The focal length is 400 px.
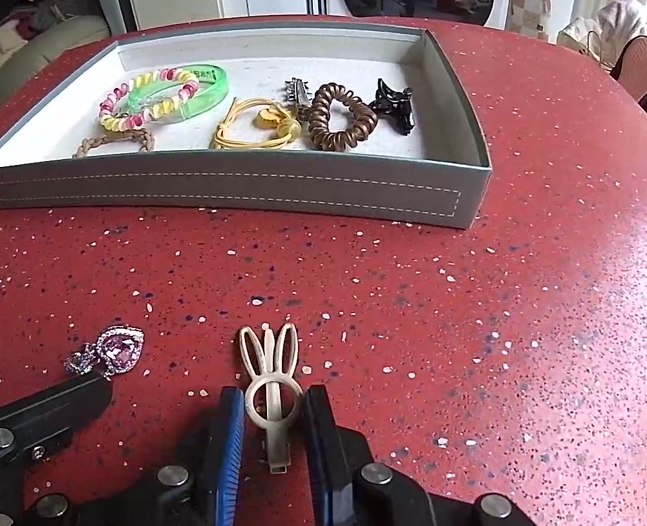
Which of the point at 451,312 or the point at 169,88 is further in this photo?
the point at 169,88

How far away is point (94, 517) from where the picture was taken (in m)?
0.057

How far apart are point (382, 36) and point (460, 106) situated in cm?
14.0

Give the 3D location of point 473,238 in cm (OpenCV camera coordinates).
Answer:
(7.2, -1.3, 18.1)

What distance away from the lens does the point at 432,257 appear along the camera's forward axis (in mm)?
173

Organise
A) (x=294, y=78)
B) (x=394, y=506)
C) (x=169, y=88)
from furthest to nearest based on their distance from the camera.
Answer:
(x=294, y=78)
(x=169, y=88)
(x=394, y=506)

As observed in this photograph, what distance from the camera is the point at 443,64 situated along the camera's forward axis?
24.6 cm

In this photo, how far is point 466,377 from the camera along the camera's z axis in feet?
0.446

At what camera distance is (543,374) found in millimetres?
136

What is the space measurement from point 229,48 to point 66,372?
0.998ft

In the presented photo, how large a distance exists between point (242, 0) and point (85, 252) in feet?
4.151

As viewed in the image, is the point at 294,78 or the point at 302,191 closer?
the point at 302,191

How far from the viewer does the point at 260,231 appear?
181 mm

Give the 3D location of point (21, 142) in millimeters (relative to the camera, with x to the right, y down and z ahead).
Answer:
(-209, -93, 213)

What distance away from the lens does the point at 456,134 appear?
0.692 ft

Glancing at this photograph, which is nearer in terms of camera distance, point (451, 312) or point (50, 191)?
point (451, 312)

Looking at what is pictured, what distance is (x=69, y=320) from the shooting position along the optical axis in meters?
0.148

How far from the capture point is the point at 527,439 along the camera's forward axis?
0.119m

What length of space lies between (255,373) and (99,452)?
6.5cm

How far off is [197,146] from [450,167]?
146mm

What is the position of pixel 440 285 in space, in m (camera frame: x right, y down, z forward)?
(0.050, 0.009, 0.163)

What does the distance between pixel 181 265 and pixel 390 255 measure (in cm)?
9.2

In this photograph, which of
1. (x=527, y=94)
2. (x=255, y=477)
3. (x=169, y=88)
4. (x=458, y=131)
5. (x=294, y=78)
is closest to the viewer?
(x=255, y=477)
